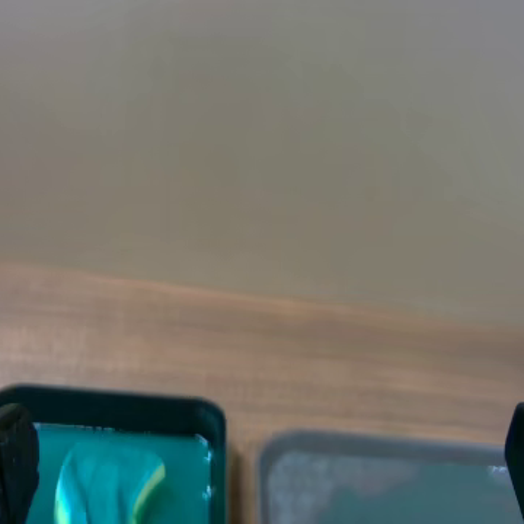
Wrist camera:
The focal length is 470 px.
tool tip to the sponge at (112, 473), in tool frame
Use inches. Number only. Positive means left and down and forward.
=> 4.4, 8.1, 6.3
